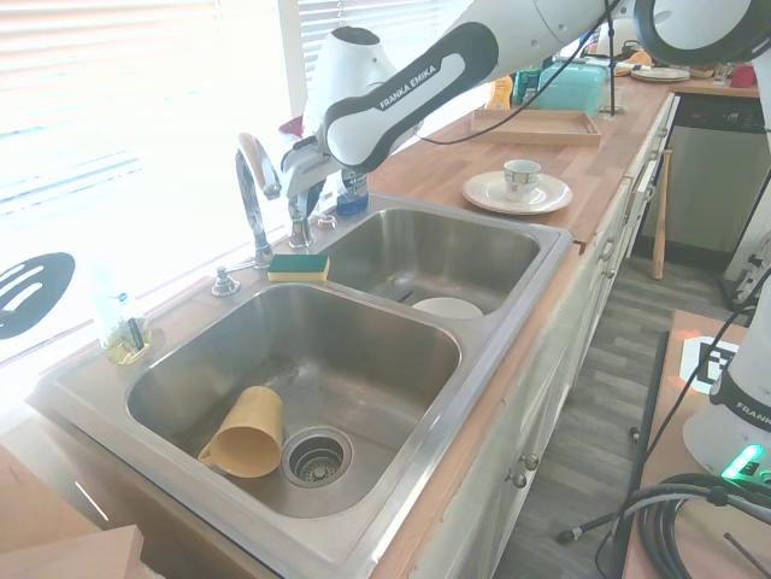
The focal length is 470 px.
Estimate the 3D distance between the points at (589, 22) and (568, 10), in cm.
3.2
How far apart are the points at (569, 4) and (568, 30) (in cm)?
2.9
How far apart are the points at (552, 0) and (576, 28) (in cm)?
4.3
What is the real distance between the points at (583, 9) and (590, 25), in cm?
2.9
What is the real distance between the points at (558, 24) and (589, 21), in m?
0.033
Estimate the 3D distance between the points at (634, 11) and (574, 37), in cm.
6.1
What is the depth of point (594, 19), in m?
0.504
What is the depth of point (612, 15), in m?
0.499
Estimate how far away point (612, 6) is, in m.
0.492
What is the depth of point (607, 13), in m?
0.500
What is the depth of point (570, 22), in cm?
50.2
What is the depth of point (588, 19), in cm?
50.2
